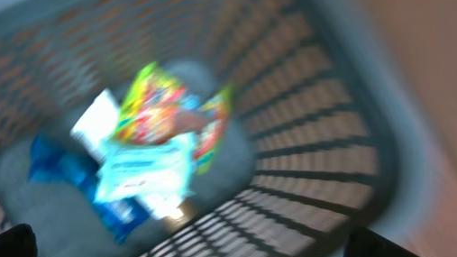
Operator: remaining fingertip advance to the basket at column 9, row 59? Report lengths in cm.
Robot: 18.7 cm.
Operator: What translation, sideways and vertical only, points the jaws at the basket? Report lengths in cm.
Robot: Left by 15.4 cm and up by 2.2 cm.
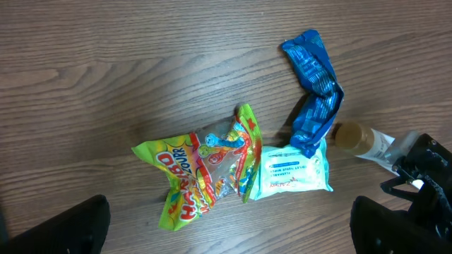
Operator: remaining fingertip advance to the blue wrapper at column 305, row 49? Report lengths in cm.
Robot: 26.1 cm.
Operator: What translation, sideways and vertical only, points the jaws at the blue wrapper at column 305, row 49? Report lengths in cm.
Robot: Right by 10.8 cm and up by 3.0 cm.
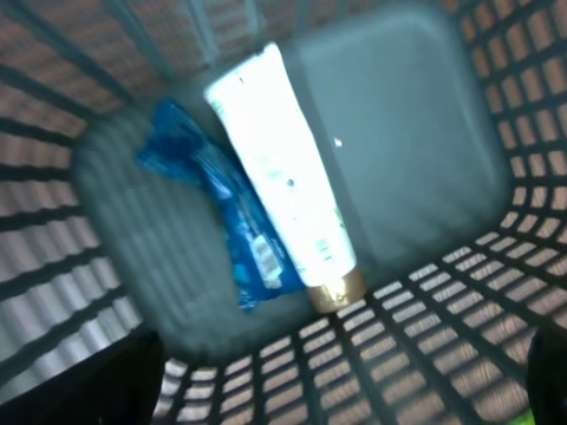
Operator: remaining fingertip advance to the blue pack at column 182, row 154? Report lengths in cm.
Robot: 20.7 cm.
